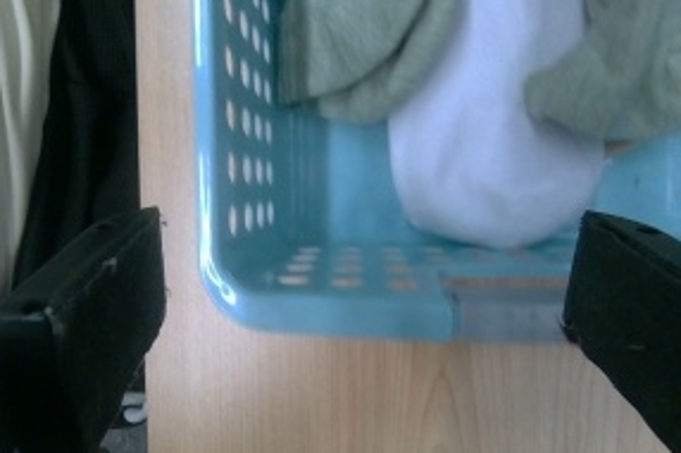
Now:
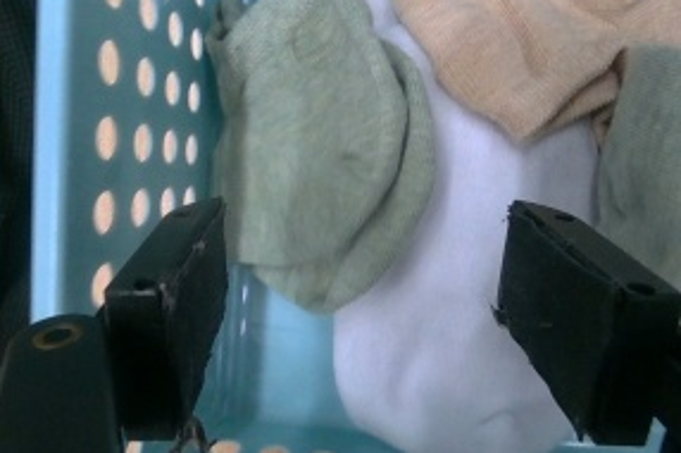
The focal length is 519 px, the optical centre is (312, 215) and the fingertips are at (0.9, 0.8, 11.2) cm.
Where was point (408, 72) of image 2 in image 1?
out of view
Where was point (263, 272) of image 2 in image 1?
[326, 106]
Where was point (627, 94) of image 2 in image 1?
out of view
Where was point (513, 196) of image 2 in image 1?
[521, 19]
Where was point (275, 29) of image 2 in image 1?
out of view
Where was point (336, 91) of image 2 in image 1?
out of view
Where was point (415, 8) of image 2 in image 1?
out of view
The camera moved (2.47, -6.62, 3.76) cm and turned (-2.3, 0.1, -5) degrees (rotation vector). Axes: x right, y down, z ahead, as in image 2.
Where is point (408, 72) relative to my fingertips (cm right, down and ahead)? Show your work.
In image 1: out of view, so can't triangulate
Depth ~ 12.9 cm
Right of the camera = (x - centre x) * depth / focal length = (408 - 312) * 12.9 / 519 = 2.4 cm
Down from the camera = (y - centre y) * depth / focal length = (72 - 215) * 12.9 / 519 = -3.6 cm
Offset = (right, down, depth) - fingertips = (2.4, -3.6, 12.9) - (0.9, 0.8, 11.2) = (1.5, -4.4, 1.7) cm
If I closed now, would that point be between the fingertips? no
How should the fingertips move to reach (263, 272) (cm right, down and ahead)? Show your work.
In image 1: (326, 106)
Lens distortion: small
Corrected for the turn = (326, 106) rotated by (2.3, -0.1, 5) degrees = (336, 86)
Parallax in y = 86 - 272 = -186 px
Pixels from centre = 86 - 215 = -129 px
Depth = (focal length * move down - pixels from centre * move ahead) / parallax = (519 * (-6.62) - (-129) * 3.76) / (-186) = (-3435.78 - (-485.04)) / (-186) = -2950.74 / (-186) = 15.9 cm
Right of the camera = (x - centre x) * depth / focal length = (263 - 312) * 15.9 / 519 = -1.5 cm
Down from the camera = (y - centre y) * depth / focal length = (272 - 215) * 15.9 / 519 = 1.7 cm
Offset = (right, down, depth) - fingertips = (-1.5, 1.7, 15.9) - (0.9, 0.8, 11.2) = (-2.4, 0.9, 4.7) cm
If I closed now, would that point be between the fingertips? no
